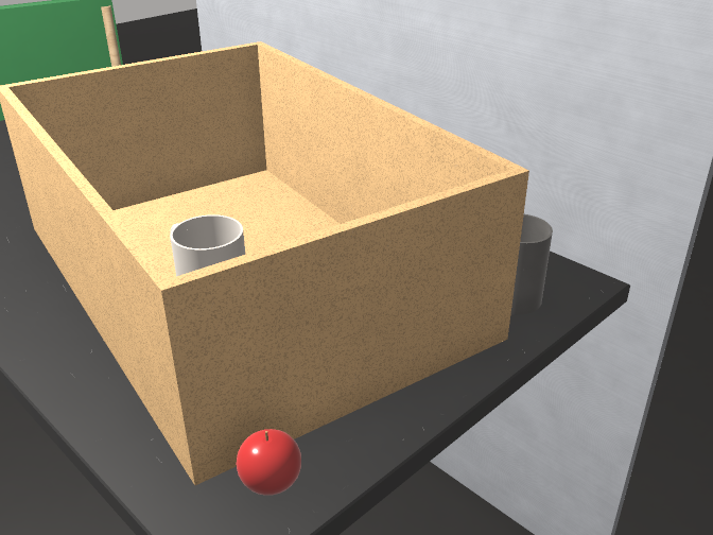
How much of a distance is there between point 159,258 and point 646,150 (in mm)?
711

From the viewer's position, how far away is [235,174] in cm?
126.0

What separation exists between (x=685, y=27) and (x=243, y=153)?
27.38 inches

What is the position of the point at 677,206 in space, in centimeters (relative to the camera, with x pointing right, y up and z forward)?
(46.1, 8.8, 105.8)

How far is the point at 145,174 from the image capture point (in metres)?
1.17

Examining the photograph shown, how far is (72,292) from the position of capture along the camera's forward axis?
3.198 ft

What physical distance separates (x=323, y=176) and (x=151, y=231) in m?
0.27

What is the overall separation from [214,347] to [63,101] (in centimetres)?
59.0

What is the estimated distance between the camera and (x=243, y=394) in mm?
679

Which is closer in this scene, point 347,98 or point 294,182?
point 347,98

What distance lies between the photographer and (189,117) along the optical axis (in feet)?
3.83

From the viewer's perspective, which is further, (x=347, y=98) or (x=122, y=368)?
(x=347, y=98)

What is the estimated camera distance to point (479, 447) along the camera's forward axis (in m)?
1.59

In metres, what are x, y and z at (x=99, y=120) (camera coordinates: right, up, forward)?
(-0.378, 0.215, 1.090)

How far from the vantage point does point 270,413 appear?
710mm

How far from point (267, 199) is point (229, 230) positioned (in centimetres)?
24.2

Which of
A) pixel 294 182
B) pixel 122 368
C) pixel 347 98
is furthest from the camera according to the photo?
pixel 294 182

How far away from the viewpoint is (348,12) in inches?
54.55

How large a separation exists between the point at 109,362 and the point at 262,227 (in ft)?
1.13

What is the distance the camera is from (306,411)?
73.8cm

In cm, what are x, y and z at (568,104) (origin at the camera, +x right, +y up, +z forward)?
(32.2, 24.8, 112.4)

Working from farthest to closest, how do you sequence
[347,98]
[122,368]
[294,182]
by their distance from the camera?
[294,182] > [347,98] > [122,368]
